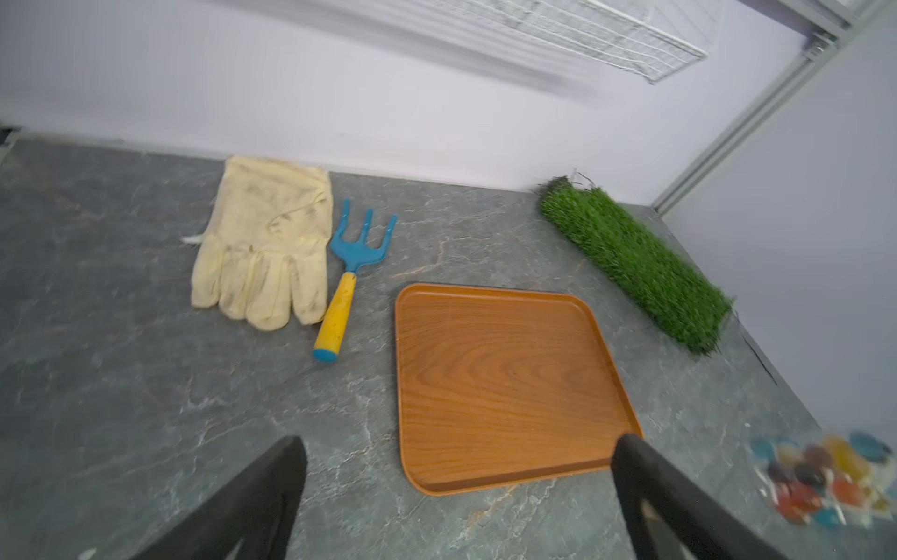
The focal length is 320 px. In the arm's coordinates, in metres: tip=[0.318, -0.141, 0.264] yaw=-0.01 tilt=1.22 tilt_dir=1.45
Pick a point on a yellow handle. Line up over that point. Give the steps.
Yellow handle: pixel (349, 279)
Going straight down, the gripper lands at: (367, 533)
Offset right in the picture ≈ -0.063 m
Offset up in the picture ≈ 0.221 m
Picture right, in the arm's axes = (cos(yaw), sin(yaw)) = (cos(-0.01), sin(-0.01)) = (1.000, -0.010)
Picture up, in the arm's axes = (-sin(yaw), cos(yaw)) = (0.010, 1.000)
Move = offset right · picture right + offset up · picture up = -0.063 · (1.000, -0.010) + 0.221 · (0.010, 1.000) = (-0.061, 0.222) m
Target = tip + move = (0.318, -0.141) + (-0.061, 0.222) = (0.257, 0.081) m
Distance to move = √((-0.061)² + 0.222²) = 0.230 m
Lined up already (within 0.02 m)? 0.230 ≥ 0.02, so no
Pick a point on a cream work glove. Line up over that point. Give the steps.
Cream work glove: pixel (262, 243)
Going straight down, the gripper lands at: (367, 533)
Offset right in the picture ≈ -0.172 m
Offset up in the picture ≈ 0.251 m
Picture right, in the arm's axes = (cos(yaw), sin(yaw)) = (cos(-0.01), sin(-0.01)) = (1.000, -0.010)
Picture up, in the arm's axes = (-sin(yaw), cos(yaw)) = (0.010, 1.000)
Move = offset right · picture right + offset up · picture up = -0.172 · (1.000, -0.010) + 0.251 · (0.010, 1.000) = (-0.169, 0.253) m
Target = tip + move = (0.318, -0.141) + (-0.169, 0.253) = (0.149, 0.112) m
Distance to move = √((-0.169)² + 0.253²) = 0.304 m
Lined up already (within 0.02 m)? 0.304 ≥ 0.02, so no
